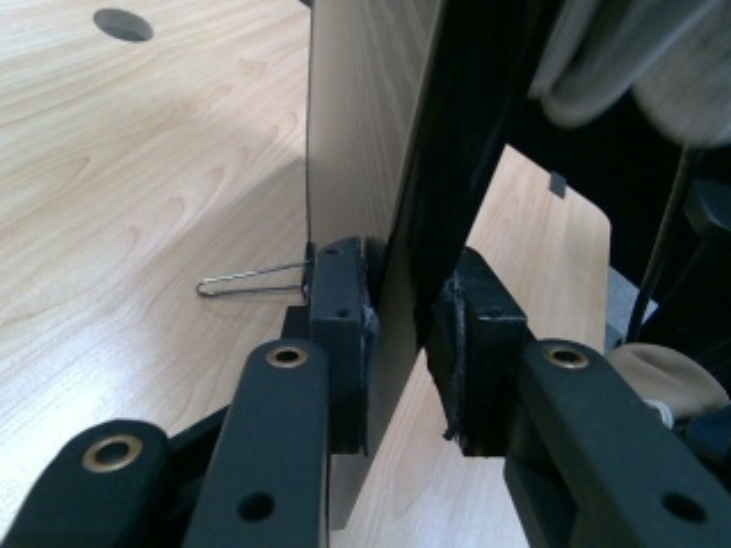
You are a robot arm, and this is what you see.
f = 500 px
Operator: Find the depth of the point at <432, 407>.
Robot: approx. 32.6 cm
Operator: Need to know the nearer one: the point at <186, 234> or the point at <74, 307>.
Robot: the point at <74, 307>
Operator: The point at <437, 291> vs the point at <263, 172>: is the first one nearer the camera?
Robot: yep
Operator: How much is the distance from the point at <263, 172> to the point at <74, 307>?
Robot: approx. 18.0 cm
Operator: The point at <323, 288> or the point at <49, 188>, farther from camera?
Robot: the point at <49, 188>
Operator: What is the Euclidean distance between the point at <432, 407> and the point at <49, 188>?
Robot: approx. 27.8 cm
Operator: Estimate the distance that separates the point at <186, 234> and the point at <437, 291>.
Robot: approx. 26.8 cm
